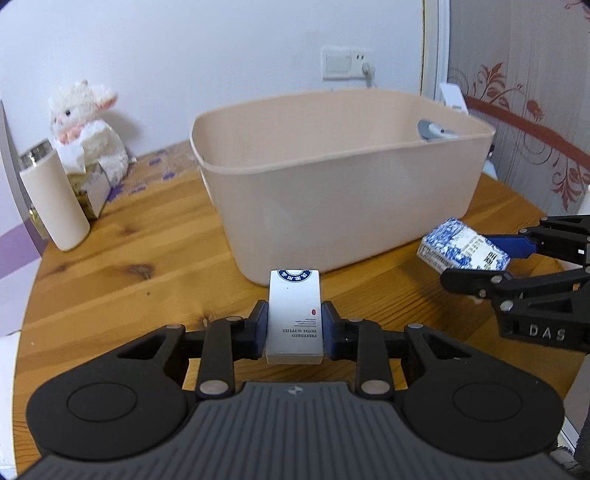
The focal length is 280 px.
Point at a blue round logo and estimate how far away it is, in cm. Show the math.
Pixel: (294, 277)
Endpoints: (280, 276), (309, 276)
Span in the image = 309 - 280 = 29 px
Physical span ~ 1.8 cm
Depth = focal length * physical span / span in the image = 280 * 1.8 / 29 = 17.4 cm
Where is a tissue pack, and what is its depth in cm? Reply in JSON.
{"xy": [461, 249], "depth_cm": 16.9}
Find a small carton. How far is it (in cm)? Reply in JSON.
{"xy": [92, 188], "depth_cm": 34.0}
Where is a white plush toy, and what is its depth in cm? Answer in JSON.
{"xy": [89, 129], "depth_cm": 35.1}
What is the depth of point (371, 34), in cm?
58.6
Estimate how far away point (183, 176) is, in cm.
41.9
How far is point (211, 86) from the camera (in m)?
0.522
